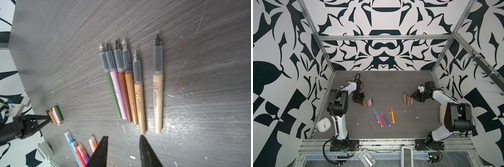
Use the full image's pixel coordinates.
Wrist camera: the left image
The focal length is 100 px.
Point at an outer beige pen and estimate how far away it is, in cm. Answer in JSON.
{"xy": [157, 102], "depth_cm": 12.8}
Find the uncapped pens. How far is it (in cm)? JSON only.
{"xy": [124, 94], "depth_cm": 15.7}
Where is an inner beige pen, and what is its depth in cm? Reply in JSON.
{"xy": [139, 104], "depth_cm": 14.5}
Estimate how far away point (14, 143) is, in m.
0.594
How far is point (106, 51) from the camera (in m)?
0.158
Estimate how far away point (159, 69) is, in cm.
12.0
